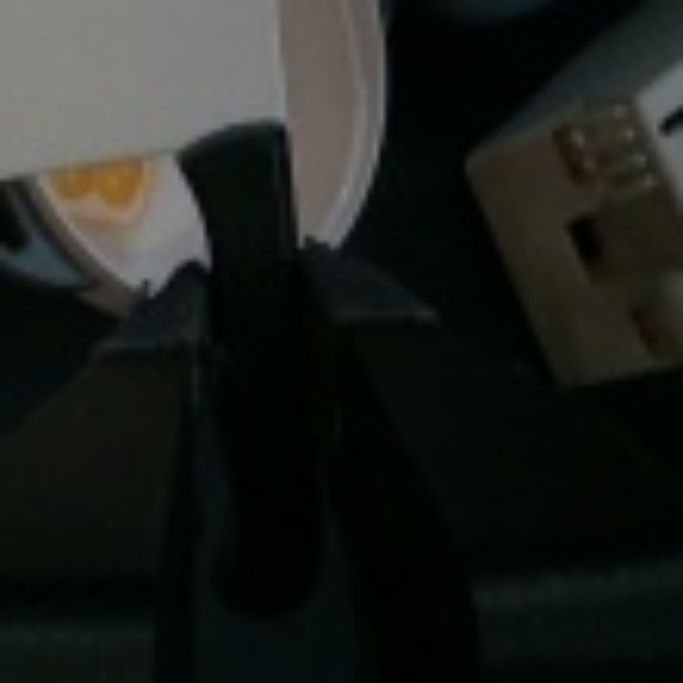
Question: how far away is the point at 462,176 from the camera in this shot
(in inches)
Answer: 15.2

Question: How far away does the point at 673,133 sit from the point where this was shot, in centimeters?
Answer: 28.5

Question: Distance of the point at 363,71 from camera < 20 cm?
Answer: no

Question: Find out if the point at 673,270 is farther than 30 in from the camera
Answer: no

